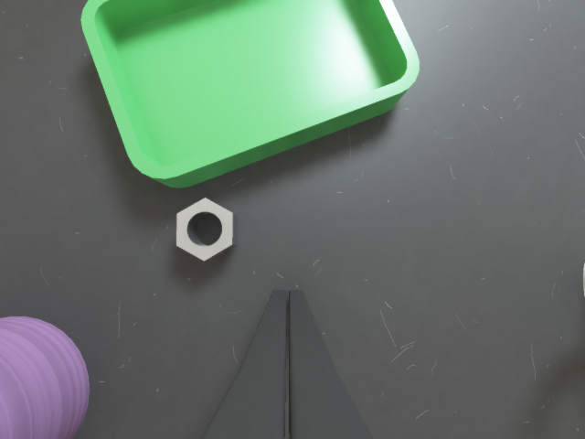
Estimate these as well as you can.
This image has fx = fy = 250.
The estimated depth of the tray located at (x=242, y=76) from the camera is 0.14 m.
The nut located at (x=192, y=222) lies at roughly 0.12 m from the camera.
Point (x=91, y=164) is at a depth of 0.13 m.
Measured from the camera, the closer of point (x=93, y=49) and point (x=429, y=110) is point (x=93, y=49).
The distance from the camera to point (x=569, y=287) is 0.14 m.
The nut located at (x=192, y=222) and the tray located at (x=242, y=76) sit about 0.08 m from each other.
From the viewpoint of this photo, point (x=479, y=213) is 0.14 m away.
The segment joining point (x=569, y=287) and point (x=194, y=198) has a length of 0.21 m.
